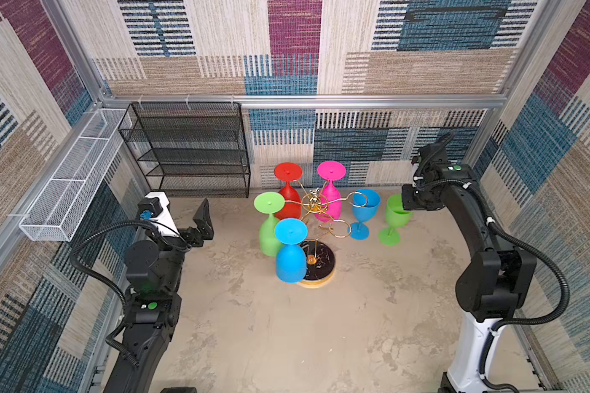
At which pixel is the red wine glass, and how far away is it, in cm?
(288, 172), 84.9 cm
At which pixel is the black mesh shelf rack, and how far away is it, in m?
(191, 150), 1.118 m
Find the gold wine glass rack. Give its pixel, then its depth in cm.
(320, 256), 103.0 cm
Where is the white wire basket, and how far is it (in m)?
(52, 219), 0.702 m
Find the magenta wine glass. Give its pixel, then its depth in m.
(330, 171), 0.851 m
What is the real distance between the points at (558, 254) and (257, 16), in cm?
95.2
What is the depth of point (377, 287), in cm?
97.7
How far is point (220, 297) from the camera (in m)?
0.959
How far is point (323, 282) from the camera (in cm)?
98.4
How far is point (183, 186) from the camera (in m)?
1.240
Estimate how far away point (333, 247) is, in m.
1.075
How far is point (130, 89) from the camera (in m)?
0.936
